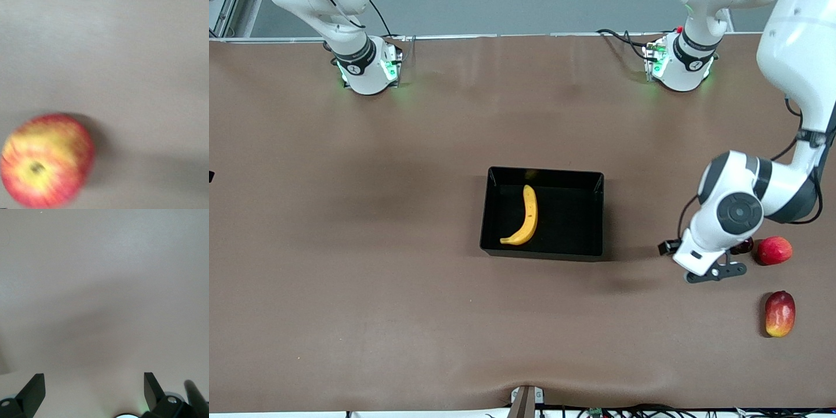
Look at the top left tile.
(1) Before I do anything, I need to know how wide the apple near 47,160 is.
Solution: Approx. 7.8 centimetres.
